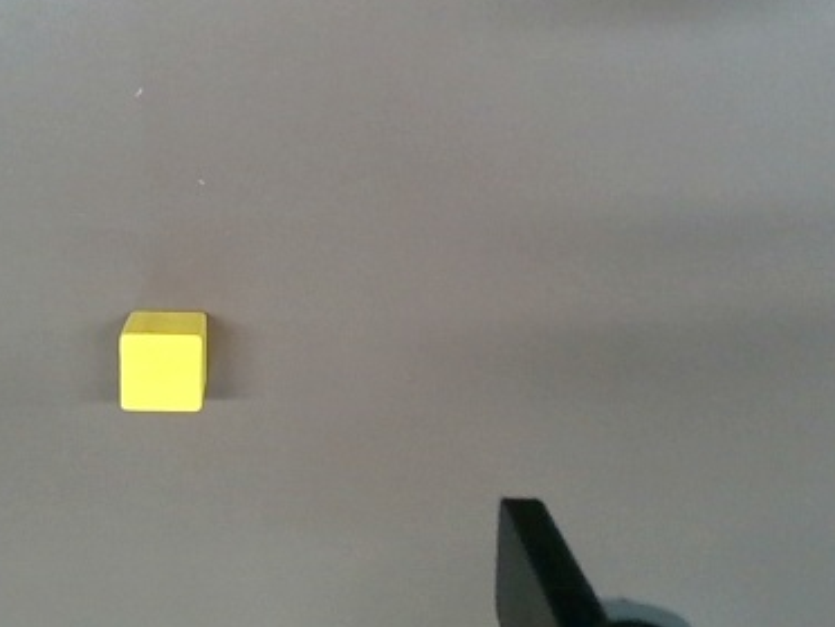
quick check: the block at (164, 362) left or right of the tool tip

left

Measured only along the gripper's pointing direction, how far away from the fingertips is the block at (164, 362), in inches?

roughly 14.0 in

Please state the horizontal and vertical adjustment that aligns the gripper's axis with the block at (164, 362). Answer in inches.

left: 2.9 in and down: 3.1 in

